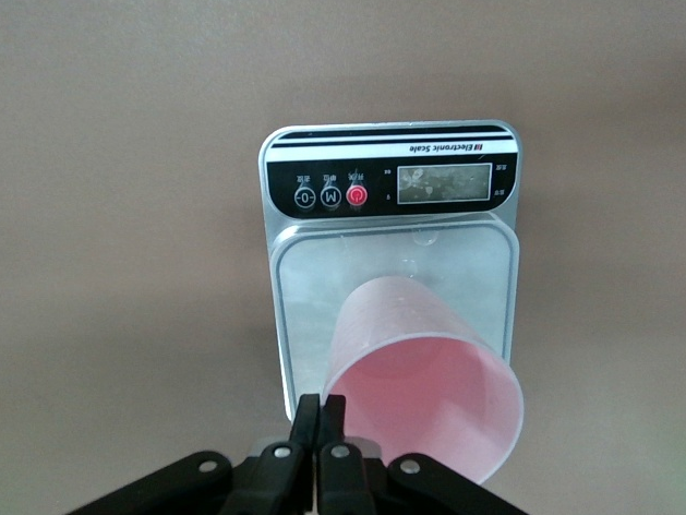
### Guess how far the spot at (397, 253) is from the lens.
roughly 24.3 cm

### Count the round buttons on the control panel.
There are three round buttons on the control panel.

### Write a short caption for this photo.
A pink cup sits on an electronic scale in front of a black gripper.

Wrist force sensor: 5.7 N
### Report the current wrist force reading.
The wrist force sensor reads 5.7 N.

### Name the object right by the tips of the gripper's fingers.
The gripper's fingertips are right by the rim of a pink cup.

